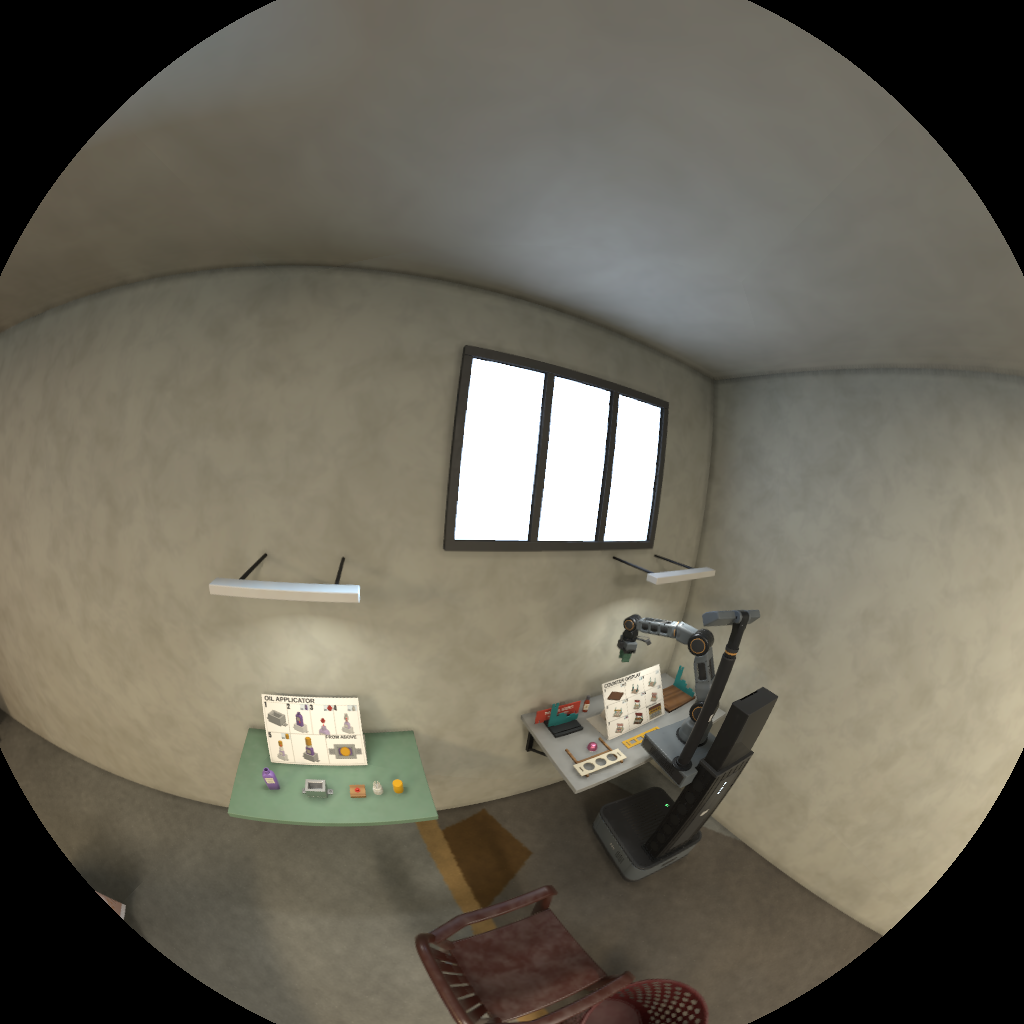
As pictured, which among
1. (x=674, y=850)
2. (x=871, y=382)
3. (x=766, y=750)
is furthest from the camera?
(x=766, y=750)

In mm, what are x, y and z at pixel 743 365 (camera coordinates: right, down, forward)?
(1217, -770, 1382)

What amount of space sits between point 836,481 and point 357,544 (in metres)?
2.07

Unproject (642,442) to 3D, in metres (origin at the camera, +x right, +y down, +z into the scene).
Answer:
(0.633, -0.337, 1.542)

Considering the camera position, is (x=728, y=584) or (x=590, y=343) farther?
(x=728, y=584)

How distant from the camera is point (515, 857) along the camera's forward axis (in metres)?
1.16

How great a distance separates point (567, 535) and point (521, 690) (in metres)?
0.80

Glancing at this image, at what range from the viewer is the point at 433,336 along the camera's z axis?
3.622ft

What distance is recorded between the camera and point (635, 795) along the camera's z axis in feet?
4.61

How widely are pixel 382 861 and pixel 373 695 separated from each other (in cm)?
106.6

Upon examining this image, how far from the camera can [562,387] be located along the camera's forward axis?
133.1 cm

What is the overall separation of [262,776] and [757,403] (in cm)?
283.6

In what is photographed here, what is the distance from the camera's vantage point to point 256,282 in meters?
0.79

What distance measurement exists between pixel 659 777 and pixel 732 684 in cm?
97.1

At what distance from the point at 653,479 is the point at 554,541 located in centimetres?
64.0

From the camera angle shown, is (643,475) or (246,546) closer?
(246,546)

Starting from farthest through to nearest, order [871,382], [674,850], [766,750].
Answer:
[766,750] > [674,850] > [871,382]

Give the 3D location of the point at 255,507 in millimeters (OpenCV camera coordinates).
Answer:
(-893, -16, 949)

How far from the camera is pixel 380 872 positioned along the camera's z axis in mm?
920

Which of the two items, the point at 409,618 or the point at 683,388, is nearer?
the point at 409,618

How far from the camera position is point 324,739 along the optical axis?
3.283ft

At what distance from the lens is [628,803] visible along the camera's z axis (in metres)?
1.35

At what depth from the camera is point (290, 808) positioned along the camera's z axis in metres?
0.69
